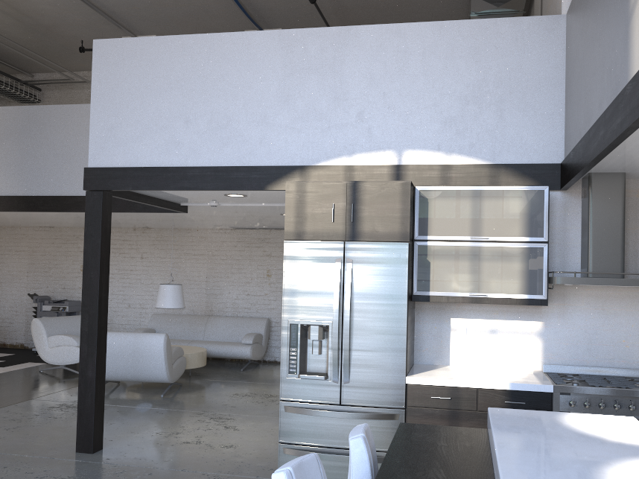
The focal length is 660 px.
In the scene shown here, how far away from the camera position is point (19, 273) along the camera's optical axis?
1242 centimetres

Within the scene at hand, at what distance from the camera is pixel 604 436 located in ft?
8.15

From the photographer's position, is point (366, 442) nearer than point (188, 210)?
Yes

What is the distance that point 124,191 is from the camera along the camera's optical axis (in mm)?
6196

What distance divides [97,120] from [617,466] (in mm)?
4872

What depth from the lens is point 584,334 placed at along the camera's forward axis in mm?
4718

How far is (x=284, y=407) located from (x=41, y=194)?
500cm

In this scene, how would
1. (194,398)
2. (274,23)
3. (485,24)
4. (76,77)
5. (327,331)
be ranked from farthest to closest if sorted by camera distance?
(76,77) → (274,23) → (194,398) → (485,24) → (327,331)

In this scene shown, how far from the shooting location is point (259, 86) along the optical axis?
5343 millimetres

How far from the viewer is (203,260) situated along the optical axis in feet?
38.2

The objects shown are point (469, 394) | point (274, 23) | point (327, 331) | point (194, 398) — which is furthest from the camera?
point (274, 23)

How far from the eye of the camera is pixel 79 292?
1213 cm

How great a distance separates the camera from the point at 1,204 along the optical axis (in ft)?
26.5

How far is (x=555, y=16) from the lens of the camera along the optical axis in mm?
4878

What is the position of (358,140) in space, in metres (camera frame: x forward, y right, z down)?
(5.14, 0.30, -0.77)

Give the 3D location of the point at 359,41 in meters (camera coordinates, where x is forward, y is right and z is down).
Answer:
(5.19, 0.31, -1.55)

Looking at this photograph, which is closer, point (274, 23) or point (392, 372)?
point (392, 372)

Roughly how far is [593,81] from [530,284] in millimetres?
1410

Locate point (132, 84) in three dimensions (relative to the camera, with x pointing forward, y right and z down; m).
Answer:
(5.59, -1.57, -1.30)

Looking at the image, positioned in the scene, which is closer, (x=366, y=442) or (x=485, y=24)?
(x=366, y=442)

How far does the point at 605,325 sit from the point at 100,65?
454 centimetres

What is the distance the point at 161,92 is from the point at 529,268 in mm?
3258

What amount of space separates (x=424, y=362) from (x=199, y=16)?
6.64 m
